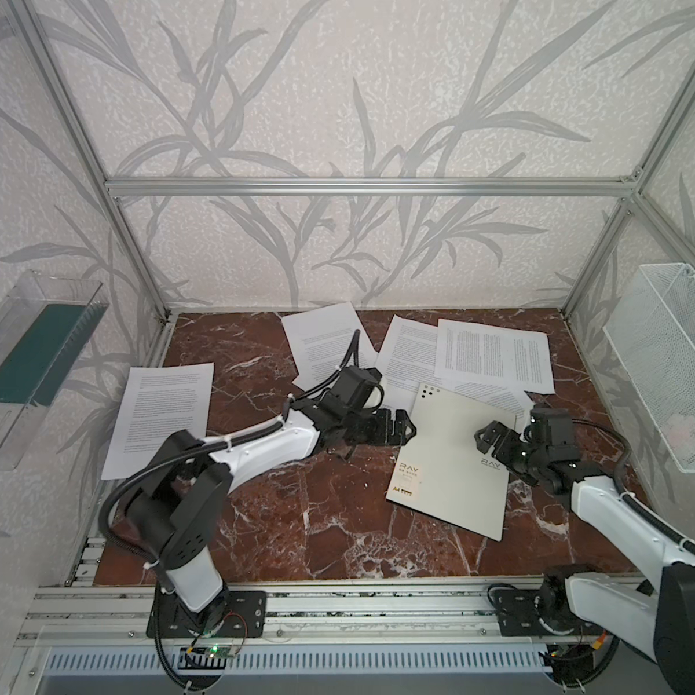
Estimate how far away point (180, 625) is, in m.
0.738
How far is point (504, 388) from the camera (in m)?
1.075
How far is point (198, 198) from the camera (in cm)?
100.3
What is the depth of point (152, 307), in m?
1.224
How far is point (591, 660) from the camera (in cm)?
72.0
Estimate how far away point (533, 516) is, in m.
0.872
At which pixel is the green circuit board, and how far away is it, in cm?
(215, 651), 72.0 cm
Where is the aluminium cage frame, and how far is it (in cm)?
(113, 487), 92.9 cm
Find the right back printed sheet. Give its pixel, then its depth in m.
(519, 359), 1.138 m
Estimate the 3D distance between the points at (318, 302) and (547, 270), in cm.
65.1
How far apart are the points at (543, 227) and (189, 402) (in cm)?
98.8
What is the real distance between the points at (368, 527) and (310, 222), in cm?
71.4
